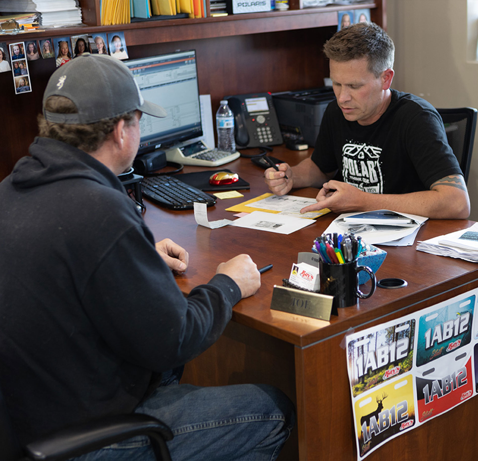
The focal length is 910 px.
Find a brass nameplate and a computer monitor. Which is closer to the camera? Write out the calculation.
Brass nameplate: at (301, 302), depth ≈ 206.3 cm
Computer monitor: at (170, 96), depth ≈ 326.0 cm
Comparison: 206.3 < 326.0
Answer: brass nameplate
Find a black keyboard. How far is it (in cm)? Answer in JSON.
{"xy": [173, 193], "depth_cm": 286.5}
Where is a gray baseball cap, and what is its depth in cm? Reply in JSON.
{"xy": [96, 90], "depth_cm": 198.0}
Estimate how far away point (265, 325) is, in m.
2.045
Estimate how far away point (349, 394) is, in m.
2.114
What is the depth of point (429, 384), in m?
2.220
